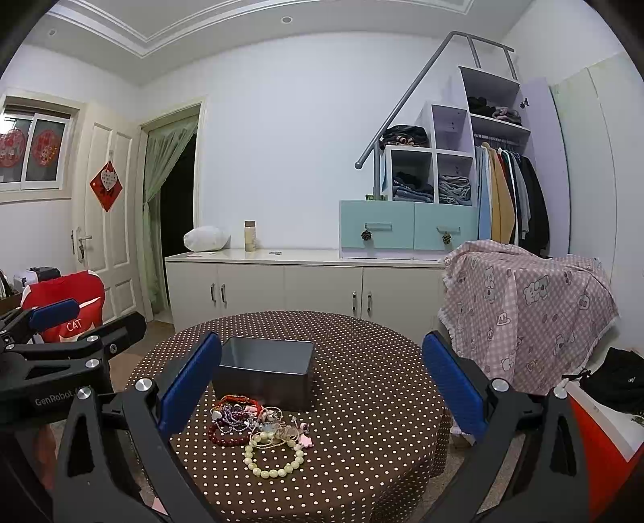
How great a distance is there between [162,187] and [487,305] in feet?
9.008

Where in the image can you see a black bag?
[616, 378]

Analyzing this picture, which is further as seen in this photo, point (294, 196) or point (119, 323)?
point (294, 196)

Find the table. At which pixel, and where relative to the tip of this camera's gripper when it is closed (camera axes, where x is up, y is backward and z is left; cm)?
(370, 402), offset (-16.5, -18.4, -7.1)

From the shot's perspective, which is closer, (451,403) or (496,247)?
(451,403)

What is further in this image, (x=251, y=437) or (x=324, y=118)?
(x=324, y=118)

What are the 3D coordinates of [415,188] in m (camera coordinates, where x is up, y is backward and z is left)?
(0.374, -1.160, -0.479)

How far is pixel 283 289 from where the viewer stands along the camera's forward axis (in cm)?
120.3

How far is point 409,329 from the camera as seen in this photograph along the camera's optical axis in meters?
1.142

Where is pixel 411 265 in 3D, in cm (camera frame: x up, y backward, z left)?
(-1.4, -110.0, -41.8)

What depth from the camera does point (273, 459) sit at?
21.3cm

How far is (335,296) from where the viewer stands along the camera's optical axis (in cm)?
117.1

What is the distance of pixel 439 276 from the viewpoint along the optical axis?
42.69 inches

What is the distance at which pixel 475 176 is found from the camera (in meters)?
1.075

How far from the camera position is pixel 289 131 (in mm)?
1521

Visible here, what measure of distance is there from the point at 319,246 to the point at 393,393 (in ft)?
4.320

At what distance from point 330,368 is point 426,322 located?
879mm

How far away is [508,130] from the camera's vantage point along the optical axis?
1.049m

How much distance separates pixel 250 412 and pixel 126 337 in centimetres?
23.9
